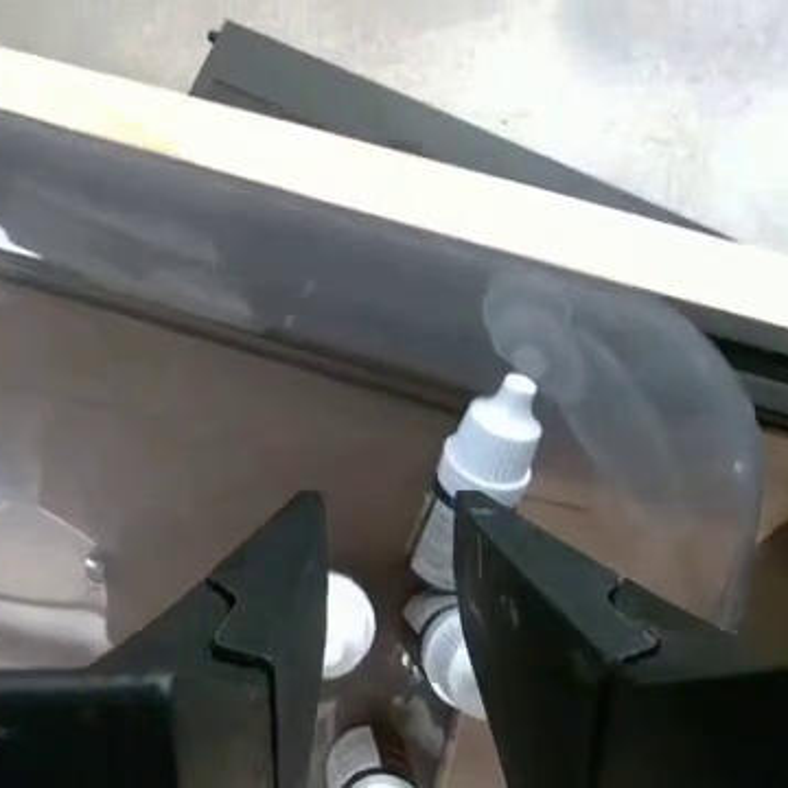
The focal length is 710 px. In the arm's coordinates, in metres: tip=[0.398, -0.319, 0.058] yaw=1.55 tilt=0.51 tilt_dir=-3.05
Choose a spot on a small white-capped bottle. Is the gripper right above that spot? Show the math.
Small white-capped bottle: at (489, 447)
Going straight down, the gripper lands at: (389, 513)
Offset right in the picture ≈ 0.019 m
Offset up in the picture ≈ 0.013 m
Picture right, in the arm's axes = (cos(yaw), sin(yaw)) = (cos(1.55), sin(1.55)) = (0.021, 1.000)
Picture up, in the arm's axes = (-sin(yaw), cos(yaw)) = (-1.000, 0.021)
Move = offset right * picture right + offset up * picture up = 0.019 * (0.021, 1.000) + 0.013 * (-1.000, 0.021) = (-0.013, 0.019) m
Goal = tip + move = (0.398, -0.319) + (-0.013, 0.019) = (0.385, -0.300) m
Distance to move = sqrt((-0.013)^2 + 0.019^2) = 0.023 m
Lined up (within 0.02 m)? 0.023 >= 0.02, so no
